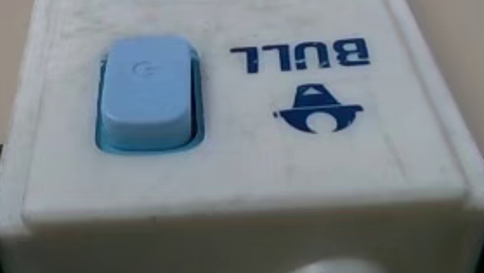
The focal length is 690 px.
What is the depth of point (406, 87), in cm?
8.1
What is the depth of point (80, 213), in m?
0.073
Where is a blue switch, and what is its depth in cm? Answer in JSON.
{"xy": [146, 94], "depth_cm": 7.9}
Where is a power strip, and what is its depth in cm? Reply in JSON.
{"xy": [240, 150], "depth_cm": 7.8}
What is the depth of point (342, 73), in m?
0.084
